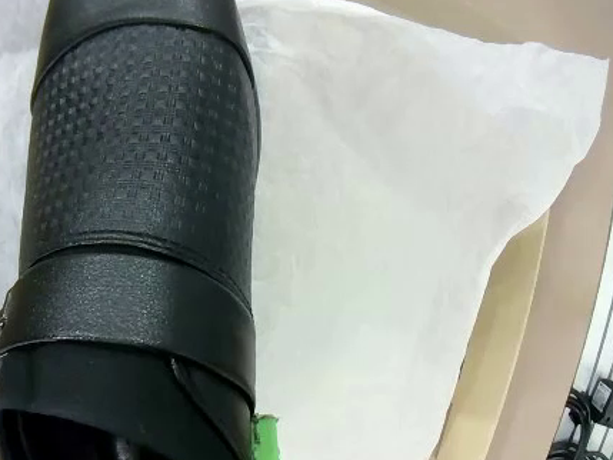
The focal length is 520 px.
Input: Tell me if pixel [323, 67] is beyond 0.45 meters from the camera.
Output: no
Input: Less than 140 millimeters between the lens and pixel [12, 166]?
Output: no
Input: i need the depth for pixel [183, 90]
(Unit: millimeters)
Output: ~126 millimeters
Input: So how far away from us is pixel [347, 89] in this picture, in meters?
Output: ~0.265 meters
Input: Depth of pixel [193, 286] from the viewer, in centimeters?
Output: ~11.3 centimeters
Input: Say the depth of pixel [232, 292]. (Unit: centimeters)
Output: ~12.2 centimeters
